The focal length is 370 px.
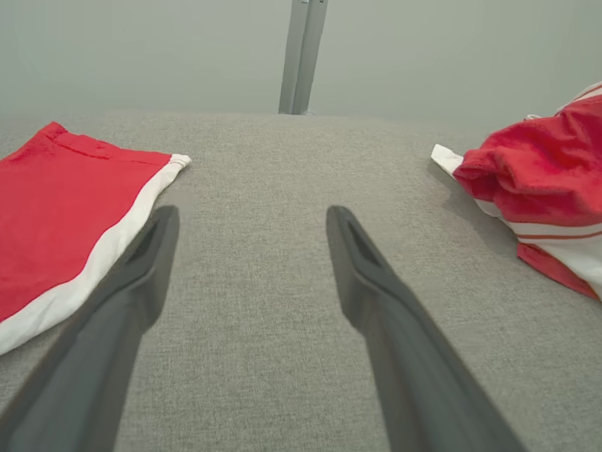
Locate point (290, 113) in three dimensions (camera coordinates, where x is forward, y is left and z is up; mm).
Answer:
(817, 23, 254)

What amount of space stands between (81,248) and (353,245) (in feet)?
0.690

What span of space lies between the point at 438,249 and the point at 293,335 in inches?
5.55

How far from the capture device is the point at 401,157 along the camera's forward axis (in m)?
0.413

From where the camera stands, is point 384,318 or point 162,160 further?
point 162,160

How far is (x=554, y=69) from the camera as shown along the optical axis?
0.923 metres

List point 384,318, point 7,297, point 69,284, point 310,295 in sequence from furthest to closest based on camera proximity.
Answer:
point 310,295, point 69,284, point 7,297, point 384,318

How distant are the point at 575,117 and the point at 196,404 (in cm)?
32.2

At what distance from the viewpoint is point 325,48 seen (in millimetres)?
761

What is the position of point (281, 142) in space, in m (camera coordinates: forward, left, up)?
(0.404, 0.021, 0.093)

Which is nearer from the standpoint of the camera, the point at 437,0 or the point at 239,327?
the point at 239,327

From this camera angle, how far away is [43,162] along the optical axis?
29.7 cm

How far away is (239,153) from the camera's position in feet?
1.206

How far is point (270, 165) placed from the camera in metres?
0.356

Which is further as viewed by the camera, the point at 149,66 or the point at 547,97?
the point at 547,97

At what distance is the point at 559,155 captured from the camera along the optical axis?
30.0cm

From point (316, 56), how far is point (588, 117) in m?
0.581

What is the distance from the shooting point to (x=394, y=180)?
14.59 inches

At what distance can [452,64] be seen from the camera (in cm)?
85.3

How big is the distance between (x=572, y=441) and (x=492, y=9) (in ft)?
2.773

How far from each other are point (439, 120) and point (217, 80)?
1.817 ft

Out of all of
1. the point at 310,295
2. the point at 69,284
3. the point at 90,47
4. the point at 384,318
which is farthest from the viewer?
the point at 90,47

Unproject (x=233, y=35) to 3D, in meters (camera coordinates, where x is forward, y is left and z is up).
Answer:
(0.681, 0.128, 0.372)
